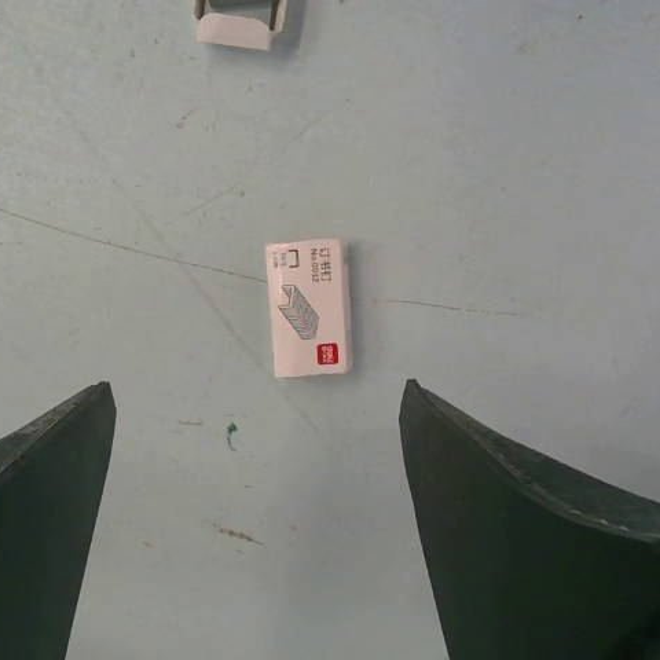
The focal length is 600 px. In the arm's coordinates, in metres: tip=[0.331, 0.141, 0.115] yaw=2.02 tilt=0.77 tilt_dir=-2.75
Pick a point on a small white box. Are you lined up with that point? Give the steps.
Small white box: pixel (305, 261)
Going straight down, the gripper lands at: (241, 339)
Error right in the picture: about 0.025 m
Error up in the picture: about 0.033 m
Picture right, in the arm's axes = (cos(yaw), sin(yaw)) = (cos(2.02), sin(2.02)) = (-0.434, 0.901)
Picture up, in the arm's axes = (-sin(yaw), cos(yaw)) = (-0.901, -0.434)
Move = error right * picture right + error up * picture up = 0.025 * (-0.434, 0.901) + 0.033 * (-0.901, -0.434) = (-0.041, 0.008) m
Goal = tip + move = (0.331, 0.141) + (-0.041, 0.008) = (0.290, 0.149) m
Distance to move = sqrt((-0.041)^2 + 0.008^2) = 0.042 m
Lined up (within 0.02 m)? 0.042 >= 0.02, so no
